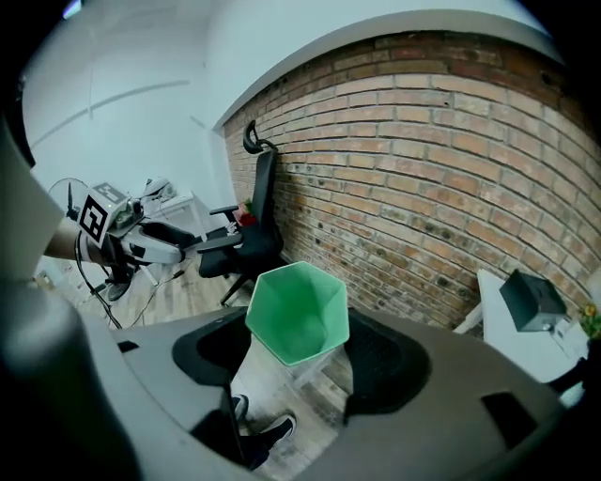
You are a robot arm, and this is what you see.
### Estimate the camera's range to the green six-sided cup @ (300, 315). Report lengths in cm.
10.6 cm

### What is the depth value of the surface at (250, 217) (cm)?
127.4 cm

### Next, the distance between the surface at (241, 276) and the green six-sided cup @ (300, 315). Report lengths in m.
1.143 m

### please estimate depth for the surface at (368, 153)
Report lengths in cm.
45.9 cm

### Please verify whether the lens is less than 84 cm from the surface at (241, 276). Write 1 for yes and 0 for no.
0

